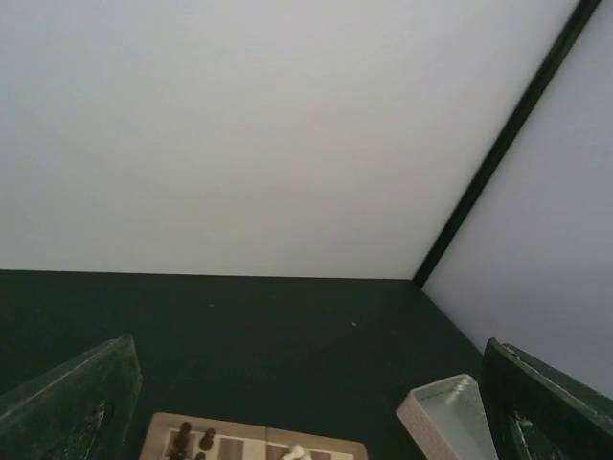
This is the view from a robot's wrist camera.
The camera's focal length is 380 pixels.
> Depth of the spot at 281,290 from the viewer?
The depth is 797 mm.
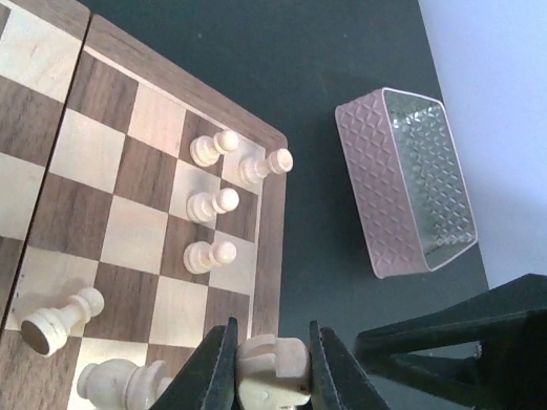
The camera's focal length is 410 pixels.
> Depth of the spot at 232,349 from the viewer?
The depth is 79 mm.
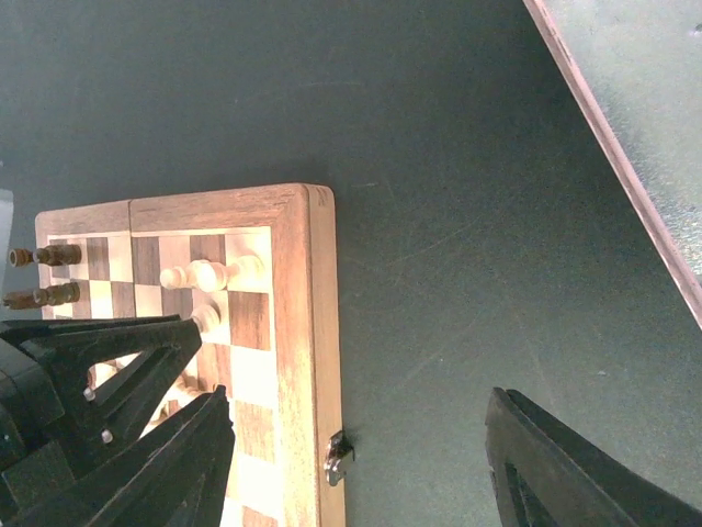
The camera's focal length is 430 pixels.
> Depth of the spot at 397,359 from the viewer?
The depth is 209 mm.
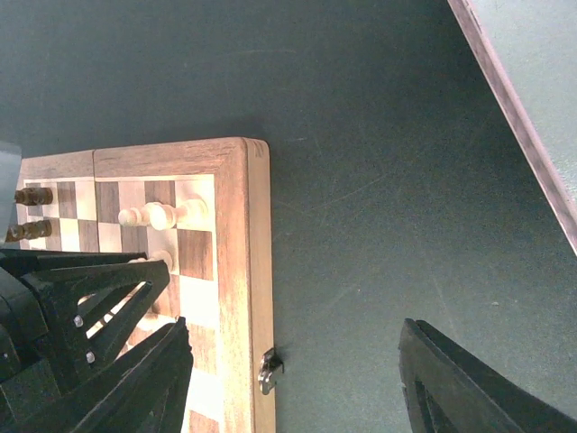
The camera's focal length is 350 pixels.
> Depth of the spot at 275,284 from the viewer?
The depth is 218 mm.
